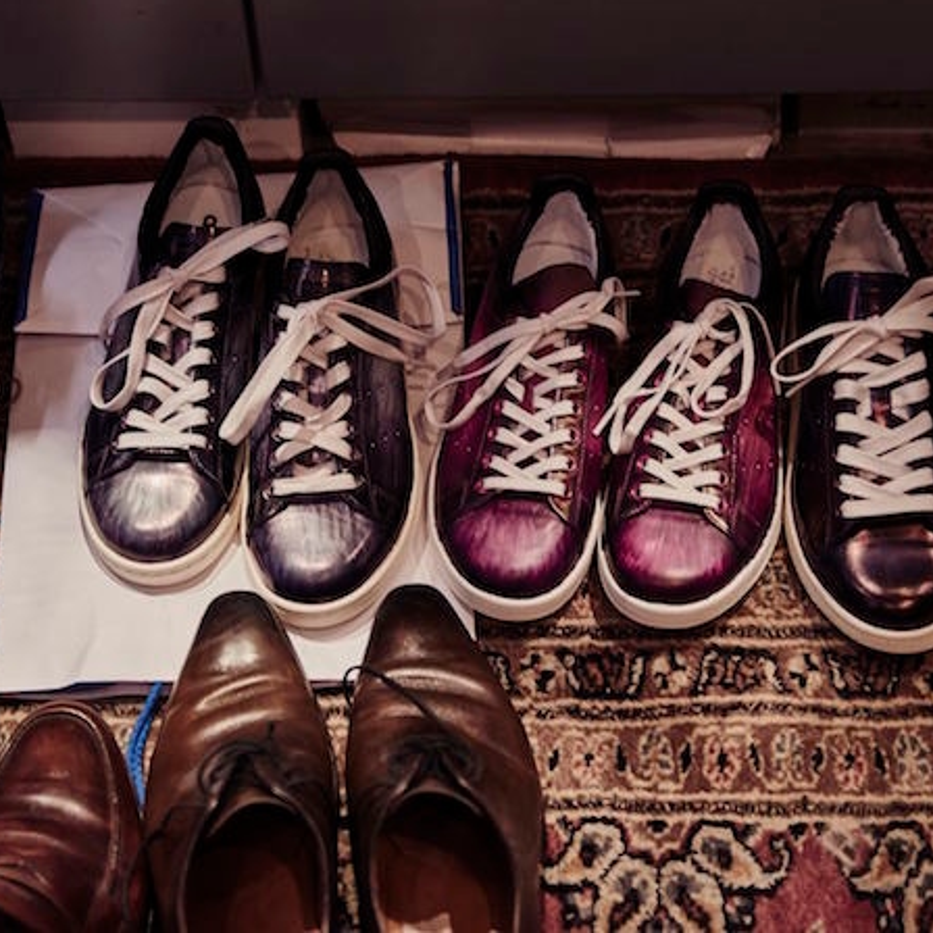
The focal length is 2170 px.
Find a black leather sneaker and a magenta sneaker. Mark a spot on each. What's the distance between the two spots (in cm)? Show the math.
Black leather sneaker: at (330, 400), depth ~ 120.6 cm
Magenta sneaker: at (698, 427), depth ~ 119.1 cm
Gap across the image ~ 20.3 cm
Depth gap = 120.6 - 119.1 = 1.5 cm
Distance = sqrt(gap across the image**2 + depth gap**2) = sqrt(20.3**2 + 1.5**2) = 20.4 cm
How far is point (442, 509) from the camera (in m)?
1.191
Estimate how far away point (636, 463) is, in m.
1.189
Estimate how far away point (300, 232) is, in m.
1.247
